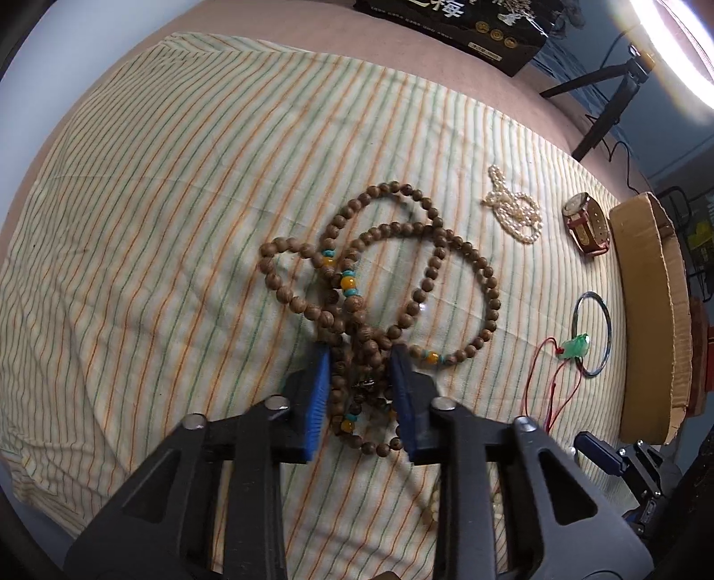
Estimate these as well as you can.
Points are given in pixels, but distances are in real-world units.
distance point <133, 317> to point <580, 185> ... 37 centimeters
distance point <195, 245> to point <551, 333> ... 21 centimeters
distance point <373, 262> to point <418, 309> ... 3 centimeters
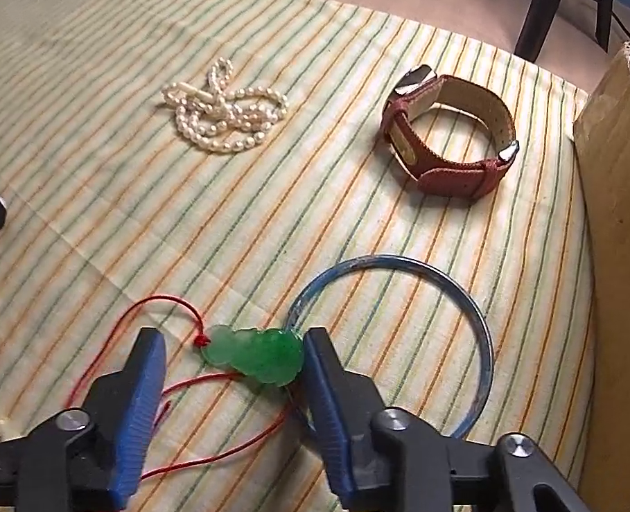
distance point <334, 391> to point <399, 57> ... 17 centimeters
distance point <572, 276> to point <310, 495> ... 12 centimeters
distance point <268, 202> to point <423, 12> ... 18 centimeters
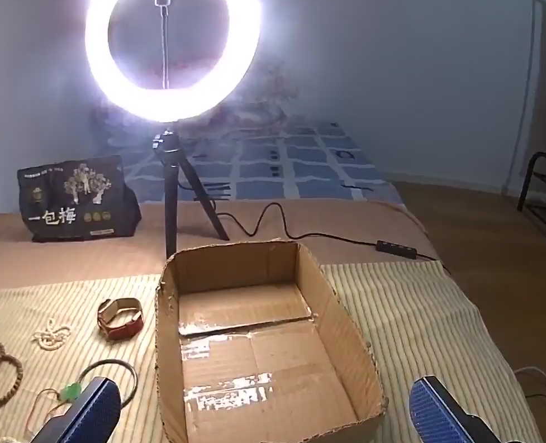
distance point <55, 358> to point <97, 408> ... 32 centimeters
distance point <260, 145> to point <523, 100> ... 159 centimeters
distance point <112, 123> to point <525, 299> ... 157 centimeters
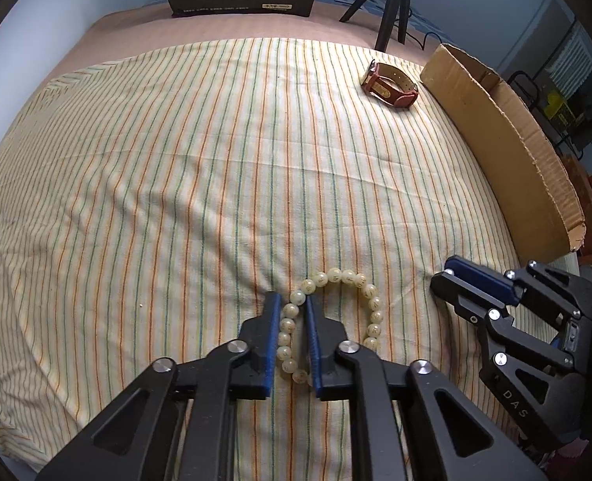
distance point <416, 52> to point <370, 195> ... 36 centimeters
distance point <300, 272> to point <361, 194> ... 6 centimeters
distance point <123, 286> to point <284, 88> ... 18 centimeters
